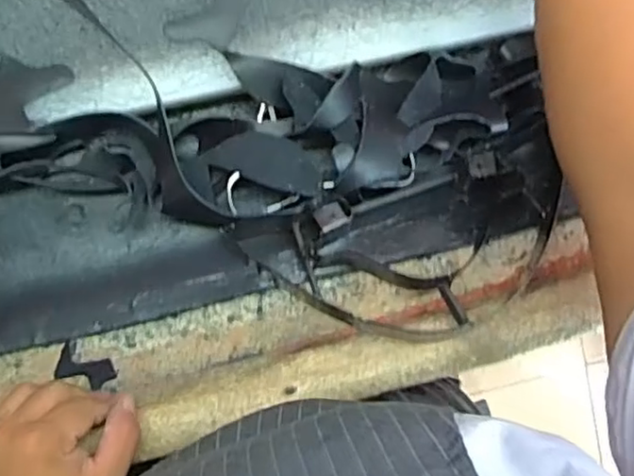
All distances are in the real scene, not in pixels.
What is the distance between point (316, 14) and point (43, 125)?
197mm

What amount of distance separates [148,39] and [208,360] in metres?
0.227

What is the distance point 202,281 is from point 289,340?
7.7cm

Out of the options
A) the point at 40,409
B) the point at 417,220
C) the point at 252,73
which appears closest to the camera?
the point at 40,409

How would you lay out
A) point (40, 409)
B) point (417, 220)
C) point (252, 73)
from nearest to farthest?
point (40, 409)
point (252, 73)
point (417, 220)

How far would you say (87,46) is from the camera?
1.383 ft

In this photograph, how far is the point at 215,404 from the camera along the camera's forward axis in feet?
1.442

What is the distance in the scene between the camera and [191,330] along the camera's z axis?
0.465 meters

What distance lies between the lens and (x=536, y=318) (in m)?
0.469

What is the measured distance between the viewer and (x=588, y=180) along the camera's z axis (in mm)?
367

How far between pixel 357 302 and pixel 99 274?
0.187 meters

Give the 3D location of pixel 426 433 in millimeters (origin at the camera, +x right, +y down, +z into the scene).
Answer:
(48, 86, 291)

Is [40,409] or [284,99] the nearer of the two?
[40,409]

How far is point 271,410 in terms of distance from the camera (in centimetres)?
39.4

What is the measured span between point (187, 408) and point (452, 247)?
0.221m

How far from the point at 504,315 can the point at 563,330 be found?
0.044 meters

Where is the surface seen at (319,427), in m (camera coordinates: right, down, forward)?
(0.001, 0.090, 0.312)

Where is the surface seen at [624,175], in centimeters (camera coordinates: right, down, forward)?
(16.0, -3.3, 34.9)

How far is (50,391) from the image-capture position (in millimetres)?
406

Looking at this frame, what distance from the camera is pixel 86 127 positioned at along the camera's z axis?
1.434 ft

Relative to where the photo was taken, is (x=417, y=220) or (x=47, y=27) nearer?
(x=47, y=27)

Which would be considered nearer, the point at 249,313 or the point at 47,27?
the point at 47,27

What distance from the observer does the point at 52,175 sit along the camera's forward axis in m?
0.450
